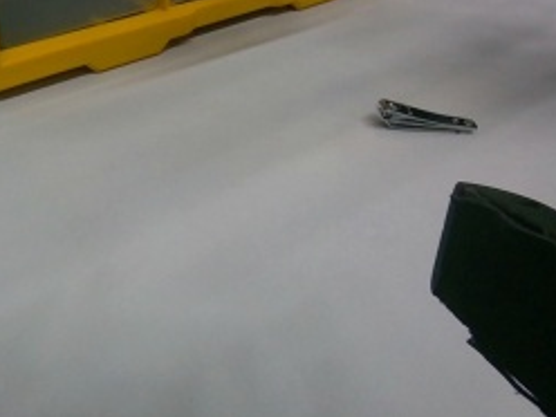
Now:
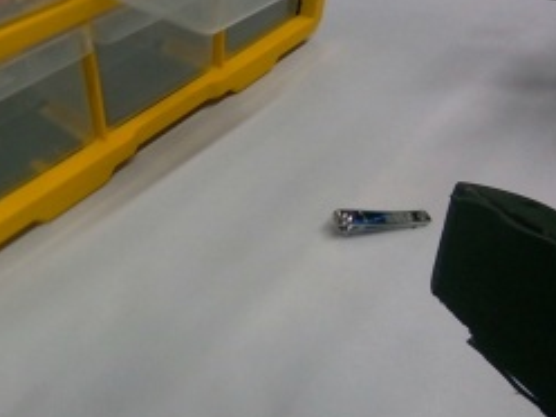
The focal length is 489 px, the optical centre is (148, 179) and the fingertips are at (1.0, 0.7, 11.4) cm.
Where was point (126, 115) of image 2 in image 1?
out of view
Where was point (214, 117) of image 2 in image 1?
[272, 24]
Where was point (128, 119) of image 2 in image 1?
[192, 0]
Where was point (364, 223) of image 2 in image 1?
[409, 115]
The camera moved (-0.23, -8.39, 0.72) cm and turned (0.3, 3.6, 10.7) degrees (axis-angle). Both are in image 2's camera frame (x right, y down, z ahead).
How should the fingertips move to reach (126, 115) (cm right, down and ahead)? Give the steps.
Same point in image 1: out of view, so can't triangulate
Estimated depth ≈ 33.1 cm
Right of the camera = (x − centre x) × depth / focal length = (126 − 148) × 33.1 / 489 = -1.5 cm
Down from the camera = (y − centre y) × depth / focal length = (115 − 179) × 33.1 / 489 = -4.3 cm
From the fingertips = (right, down, depth) − fingertips = (-1.5, -4.3, 33.1) − (1.0, 0.7, 11.4) = (-2.5, -5.0, 21.7) cm
Is that point where the fingertips would close? no
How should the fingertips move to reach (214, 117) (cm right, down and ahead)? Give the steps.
Same point in image 1: (272, 24)
Lens distortion: small
With the camera's turn undone = (272, 24) rotated by (-0.3, -3.6, -10.7) degrees = (210, 11)
Disparity in y = 11 − 117 = -106 px
Pixels from centre = 11 − 179 = -168 px
Depth = (focal length × move down − pixels from centre × move ahead) / disparity = (489 × (-8.39) − (-168) × 0.72) / (-106) = (-4102.71 − (-120.96)) / (-106) = -3981.75 / (-106) = 37.6 cm
Right of the camera = (x − centre x) × depth / focal length = (214 − 148) × 37.6 / 489 = 5.1 cm
Down from the camera = (y − centre y) × depth / focal length = (117 − 179) × 37.6 / 489 = -4.8 cm
From the fingertips = (right, down, depth) − fingertips = (5.1, -4.8, 37.6) − (1.0, 0.7, 11.4) = (4.1, -5.5, 26.2) cm
Is that point where the fingertips would close? no
